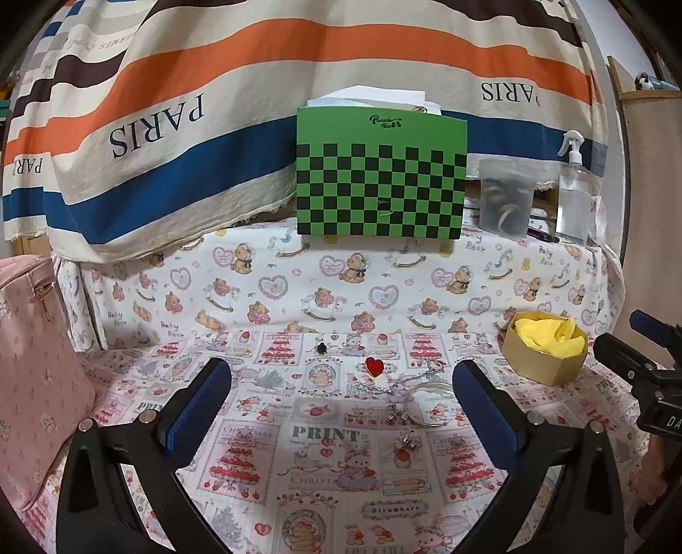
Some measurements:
Operator: What is the distance between the camera and the printed cloth at (256, 490)?
A) 13.4 cm B) 6.1 cm
Robot: A
Operator: What is the distance between the camera and the surface at (377, 249)?
A) 43.5 cm B) 29.1 cm
Robot: B
Operator: What is the distance between the camera and the surface at (451, 79)?
A) 47.5 cm B) 16.2 cm C) 27.7 cm
Robot: C
Operator: What is the distance between the camera and the surface at (185, 150)?
A) 15.9 cm B) 22.9 cm
Robot: B
